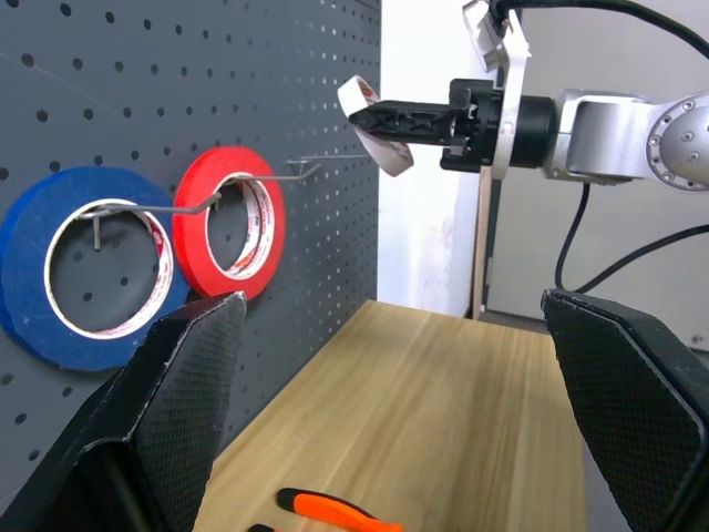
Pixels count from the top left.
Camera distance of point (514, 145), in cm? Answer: 28.3 cm
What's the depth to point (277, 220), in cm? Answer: 36.1 cm
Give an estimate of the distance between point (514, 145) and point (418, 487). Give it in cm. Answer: 26.8 cm
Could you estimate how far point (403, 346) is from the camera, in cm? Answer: 53.7 cm
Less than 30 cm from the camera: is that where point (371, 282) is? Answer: nope
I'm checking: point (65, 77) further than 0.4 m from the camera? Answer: nope
